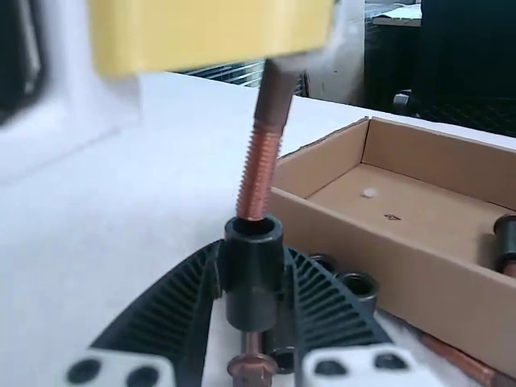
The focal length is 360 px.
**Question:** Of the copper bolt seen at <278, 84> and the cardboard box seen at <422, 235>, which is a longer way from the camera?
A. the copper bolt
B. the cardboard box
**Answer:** B.

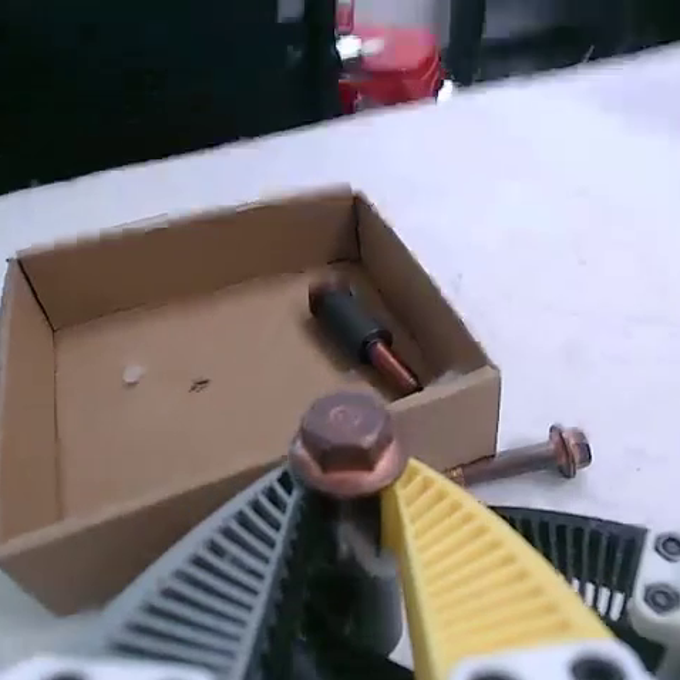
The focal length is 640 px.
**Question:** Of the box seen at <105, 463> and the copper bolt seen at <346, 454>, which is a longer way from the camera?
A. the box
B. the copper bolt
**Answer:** A.

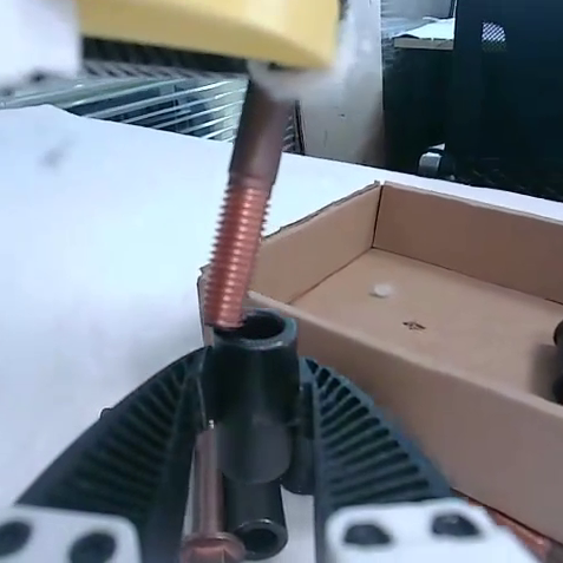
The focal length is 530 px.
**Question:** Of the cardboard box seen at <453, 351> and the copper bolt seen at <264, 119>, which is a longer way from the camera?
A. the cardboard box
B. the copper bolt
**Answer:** A.

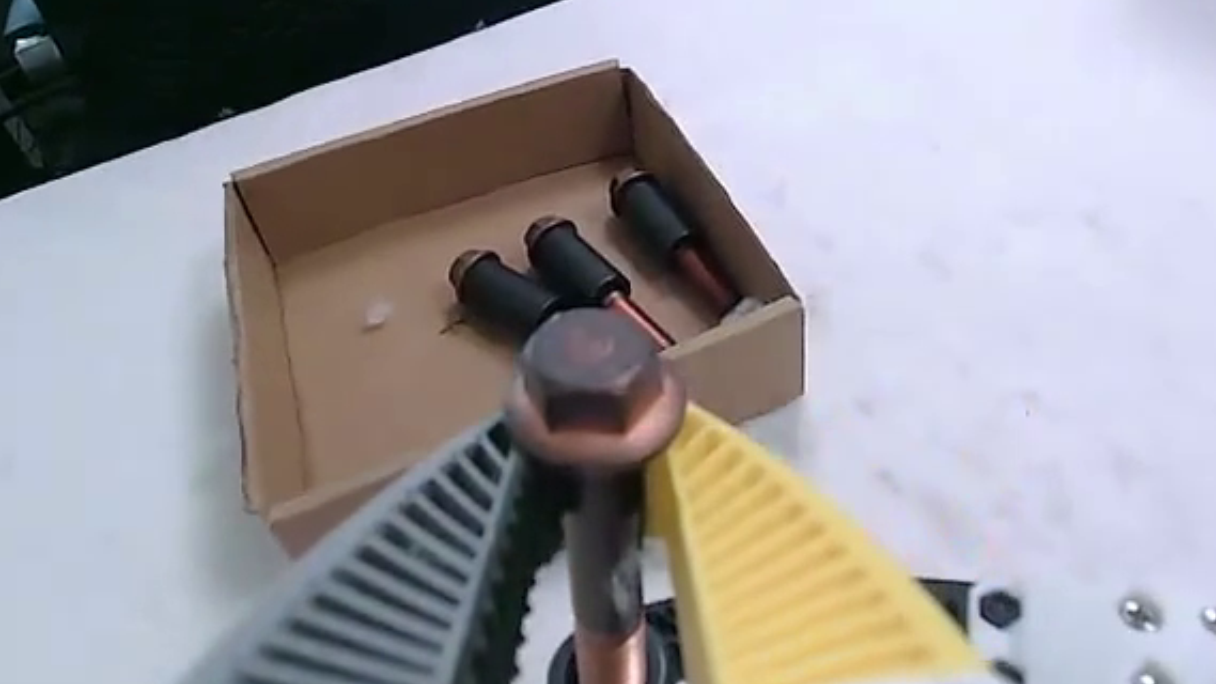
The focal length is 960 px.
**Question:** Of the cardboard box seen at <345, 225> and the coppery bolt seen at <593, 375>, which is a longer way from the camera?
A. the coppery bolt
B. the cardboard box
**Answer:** B.

